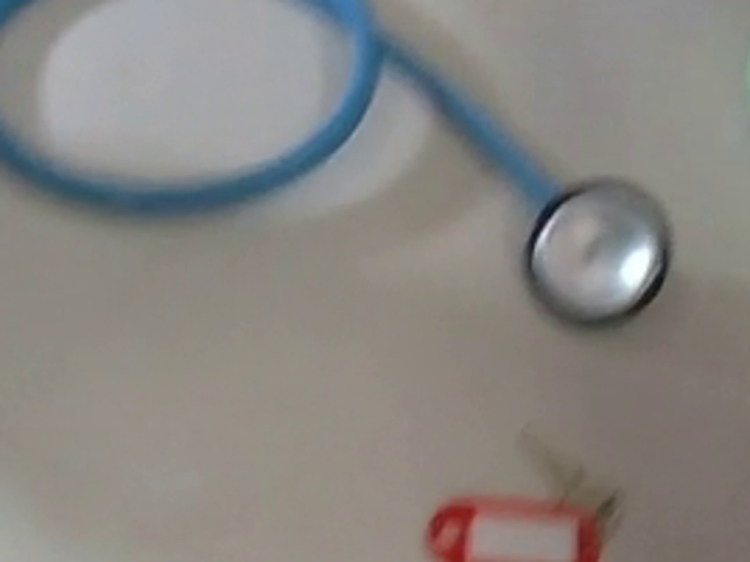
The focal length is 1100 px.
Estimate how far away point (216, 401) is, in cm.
30.8
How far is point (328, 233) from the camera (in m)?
0.342
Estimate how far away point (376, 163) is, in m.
0.359
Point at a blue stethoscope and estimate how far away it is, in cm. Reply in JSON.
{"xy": [600, 239], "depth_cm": 34.6}
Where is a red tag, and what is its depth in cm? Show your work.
Location: (488, 538)
Edge pixels: (429, 541), (600, 541)
Span in pixels = 600 − 429 = 171 px
Physical span ≈ 4.9 cm
Depth = focal length × physical span ÷ span in pixels = 1100 × 4.9 ÷ 171 = 31.5 cm
